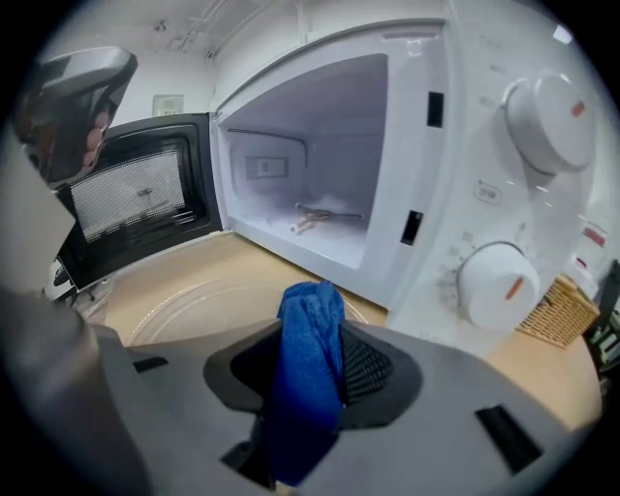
- Verify: the spot at column 299, row 246 has smaller depth from the camera than the bunched blue cloth seen at column 308, row 373. Yes or no?
= no
- Quick one: the spot at column 277, row 141 nearer the lens than the spot at column 294, row 237? Yes or no?
= no
- Depth of the spot at column 372, row 277 from the viewer? (Unit: cm)
= 12.4
- Is the distance from the camera to the spot at column 268, row 226 smaller than the distance from the camera to the spot at column 241, row 238? Yes or no?
= yes
- Checking: how far is the spot at column 344, row 164 from my camera right now? (Unit: cm)
= 35.0
